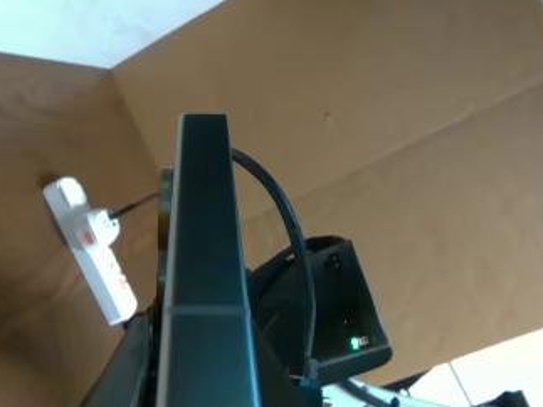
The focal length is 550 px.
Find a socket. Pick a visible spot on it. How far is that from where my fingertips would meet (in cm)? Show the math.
Where the fingertips would meet: at (207, 349), depth: about 9.5 cm
Socket: at (91, 248), depth: about 72.5 cm
Ahead = object depth - fingertip depth = 72.5 - 9.5 = 63.0 cm
Right of the fingertips: about -16.0 cm
Down from the fingertips: about 8.8 cm
Distance = sqrt(ahead^2 + right^2 + down^2) = sqrt(63.0^2 + (-16.0)^2 + 8.8^2) = 65.6 cm
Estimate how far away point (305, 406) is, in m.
0.065
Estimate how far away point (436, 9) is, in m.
0.965
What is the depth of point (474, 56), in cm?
95.3
